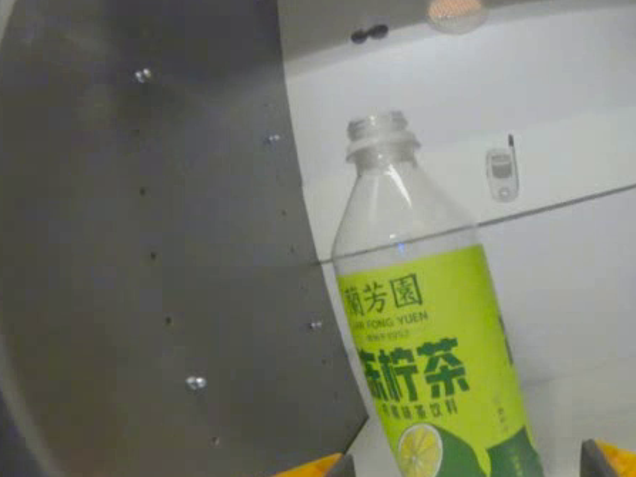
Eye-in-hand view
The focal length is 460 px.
1. How much farther into the scene does the surface at (357, 101) lie than the surface at (569, 154)?
Approximately 66mm.
2. Range to the surface at (320, 97)?
I'd say 432mm.
3. How far is the surface at (530, 37) from me, looking through this camera?
That's 365mm.
4. Estimate, in the real 3D scene, the distance from the surface at (569, 154) to the surface at (635, 302).
My estimate is 169mm.
5. Report the depth value at the surface at (615, 96).
336mm, roughly.
